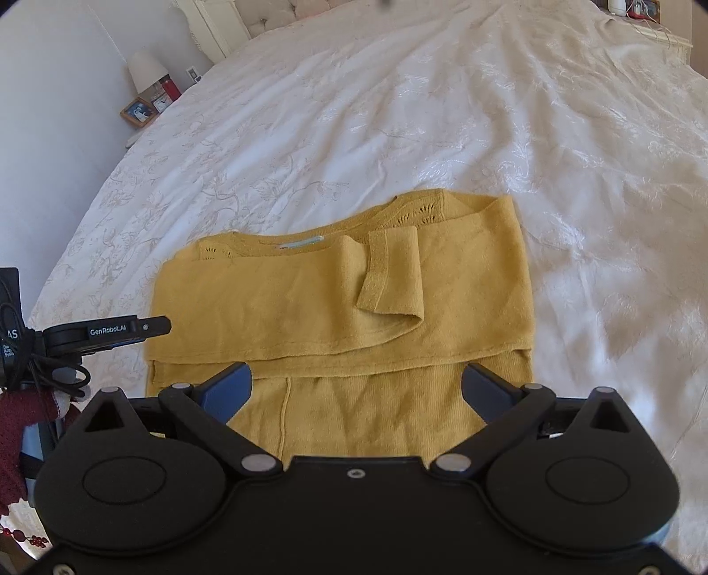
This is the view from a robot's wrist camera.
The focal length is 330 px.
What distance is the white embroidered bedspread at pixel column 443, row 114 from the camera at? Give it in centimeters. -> about 42.9 centimeters
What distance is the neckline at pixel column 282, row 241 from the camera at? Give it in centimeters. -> about 37.4 centimeters
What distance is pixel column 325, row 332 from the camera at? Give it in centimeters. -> about 29.1 centimeters
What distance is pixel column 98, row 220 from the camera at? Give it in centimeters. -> about 61.9 centimeters
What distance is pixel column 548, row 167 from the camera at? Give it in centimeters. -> about 31.5 centimeters
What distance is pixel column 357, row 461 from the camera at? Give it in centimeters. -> about 5.8 centimeters
